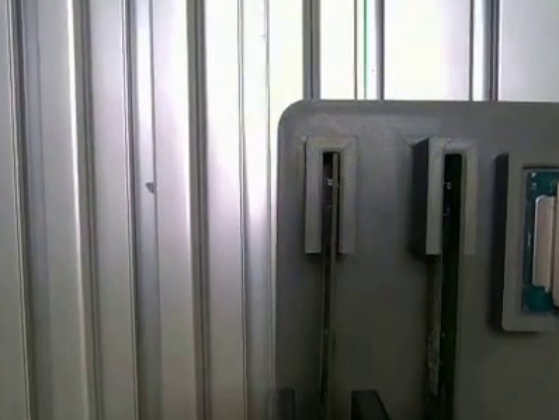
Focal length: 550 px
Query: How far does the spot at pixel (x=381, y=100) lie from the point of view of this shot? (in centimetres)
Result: 18.8 cm
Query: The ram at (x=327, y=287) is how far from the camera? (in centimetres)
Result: 18.6 cm
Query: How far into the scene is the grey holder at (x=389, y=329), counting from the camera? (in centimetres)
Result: 18.7 cm
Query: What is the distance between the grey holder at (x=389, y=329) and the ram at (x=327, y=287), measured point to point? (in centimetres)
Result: 2.6 cm
